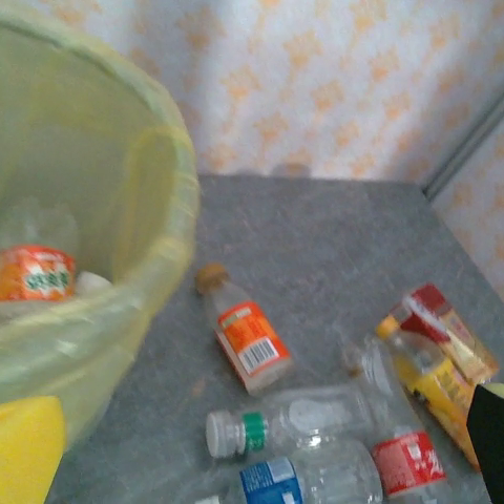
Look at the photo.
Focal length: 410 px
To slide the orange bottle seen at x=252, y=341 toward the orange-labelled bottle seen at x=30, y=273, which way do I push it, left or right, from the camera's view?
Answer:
left
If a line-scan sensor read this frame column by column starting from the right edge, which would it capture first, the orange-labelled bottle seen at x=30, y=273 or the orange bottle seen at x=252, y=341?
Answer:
the orange bottle
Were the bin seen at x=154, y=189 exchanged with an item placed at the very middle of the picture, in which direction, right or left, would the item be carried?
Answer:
left
